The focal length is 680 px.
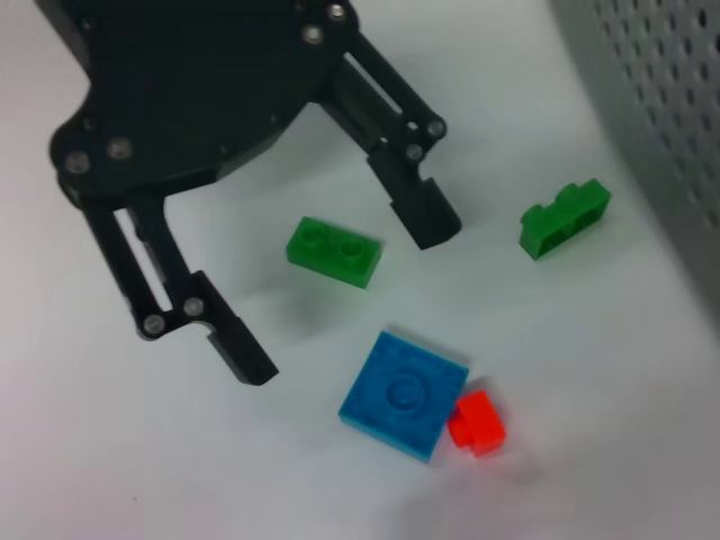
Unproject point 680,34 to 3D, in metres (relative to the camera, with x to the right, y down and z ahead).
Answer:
(0.091, -0.070, 0.200)

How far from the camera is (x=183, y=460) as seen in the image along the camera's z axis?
0.721 feet

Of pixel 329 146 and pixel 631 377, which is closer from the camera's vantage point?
pixel 631 377

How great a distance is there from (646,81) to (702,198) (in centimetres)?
4.4

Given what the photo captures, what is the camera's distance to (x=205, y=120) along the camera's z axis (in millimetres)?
157

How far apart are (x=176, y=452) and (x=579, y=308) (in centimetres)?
14.3

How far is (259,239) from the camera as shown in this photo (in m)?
0.257

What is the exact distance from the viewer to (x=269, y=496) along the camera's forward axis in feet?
0.699

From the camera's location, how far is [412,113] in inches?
7.35

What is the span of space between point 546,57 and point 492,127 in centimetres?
4.3

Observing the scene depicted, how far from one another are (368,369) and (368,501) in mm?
40

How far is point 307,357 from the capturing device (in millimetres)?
234

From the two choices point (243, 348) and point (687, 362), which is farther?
point (687, 362)

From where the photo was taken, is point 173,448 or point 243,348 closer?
point 243,348

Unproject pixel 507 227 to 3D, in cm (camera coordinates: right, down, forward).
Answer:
(5.2, -1.7, 25.3)

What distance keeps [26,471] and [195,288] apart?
0.103 meters

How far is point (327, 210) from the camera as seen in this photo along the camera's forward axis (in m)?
0.261

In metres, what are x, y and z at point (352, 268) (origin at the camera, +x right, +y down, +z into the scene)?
(-0.005, -0.002, 0.238)

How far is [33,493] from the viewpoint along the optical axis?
0.714ft

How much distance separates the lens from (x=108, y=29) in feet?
0.491

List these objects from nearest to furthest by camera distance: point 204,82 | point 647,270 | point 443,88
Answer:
1. point 204,82
2. point 647,270
3. point 443,88

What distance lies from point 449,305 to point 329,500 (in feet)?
0.252

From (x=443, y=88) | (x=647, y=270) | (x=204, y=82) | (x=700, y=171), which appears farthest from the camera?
(x=443, y=88)
